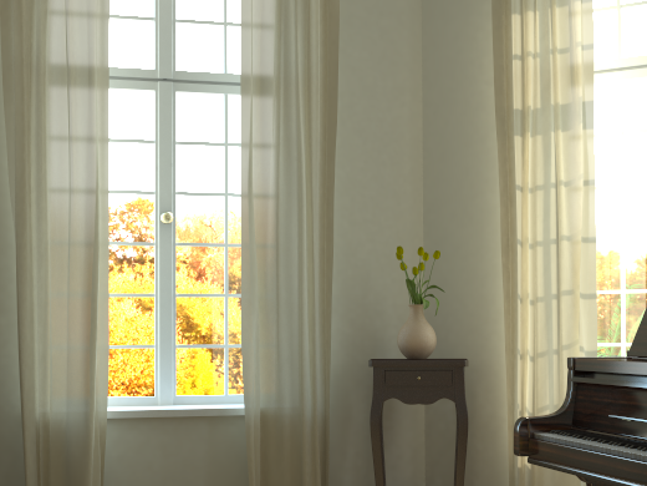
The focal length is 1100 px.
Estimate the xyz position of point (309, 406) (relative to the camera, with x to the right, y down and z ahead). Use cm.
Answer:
(-8, 88, 588)

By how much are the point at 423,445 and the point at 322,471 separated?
65cm

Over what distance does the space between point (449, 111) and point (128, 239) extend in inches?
76.9

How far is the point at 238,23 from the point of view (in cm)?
647

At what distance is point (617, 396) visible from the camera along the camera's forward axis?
4259mm

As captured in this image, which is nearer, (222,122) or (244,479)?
(244,479)

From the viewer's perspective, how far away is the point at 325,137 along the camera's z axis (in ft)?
19.9

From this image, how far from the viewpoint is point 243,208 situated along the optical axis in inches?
232

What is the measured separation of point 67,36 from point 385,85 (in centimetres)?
178

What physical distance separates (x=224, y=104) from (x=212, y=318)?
1235mm

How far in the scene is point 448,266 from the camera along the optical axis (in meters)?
6.24

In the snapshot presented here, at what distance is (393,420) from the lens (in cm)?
620

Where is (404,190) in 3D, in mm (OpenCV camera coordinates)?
(465, -299, 6324)

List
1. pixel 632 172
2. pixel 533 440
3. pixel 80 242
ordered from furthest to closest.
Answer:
pixel 632 172, pixel 80 242, pixel 533 440

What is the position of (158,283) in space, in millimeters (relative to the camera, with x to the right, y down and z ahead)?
(-931, 229, 6220)

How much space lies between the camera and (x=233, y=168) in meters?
6.40

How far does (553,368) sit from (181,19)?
286 cm

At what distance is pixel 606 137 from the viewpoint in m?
6.16

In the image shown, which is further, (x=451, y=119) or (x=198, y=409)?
(x=451, y=119)

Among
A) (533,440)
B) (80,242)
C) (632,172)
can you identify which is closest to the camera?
(533,440)

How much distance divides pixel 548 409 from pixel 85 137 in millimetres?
2773

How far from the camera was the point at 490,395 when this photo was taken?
6053 mm

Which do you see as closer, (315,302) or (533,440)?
(533,440)
